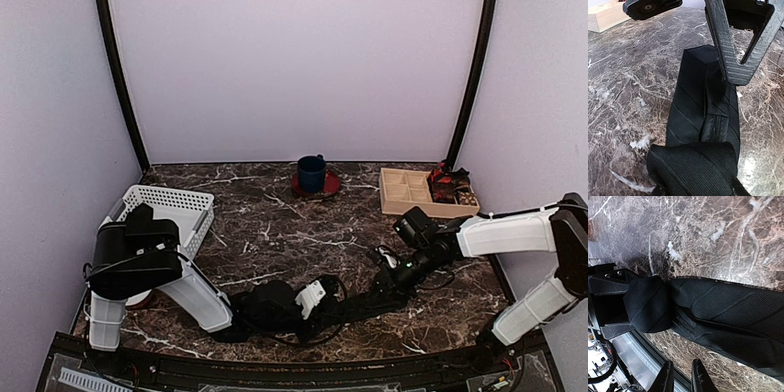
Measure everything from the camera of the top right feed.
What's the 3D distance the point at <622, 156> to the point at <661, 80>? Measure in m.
My estimate is 0.096 meters.

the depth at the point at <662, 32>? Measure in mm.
Estimated at 264 millimeters.

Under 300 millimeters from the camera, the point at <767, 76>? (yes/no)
yes

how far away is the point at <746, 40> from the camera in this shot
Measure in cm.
Close to 25.5 centimeters.

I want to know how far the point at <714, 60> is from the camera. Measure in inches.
7.4 inches from the camera.

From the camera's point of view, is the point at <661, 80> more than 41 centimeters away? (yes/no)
no

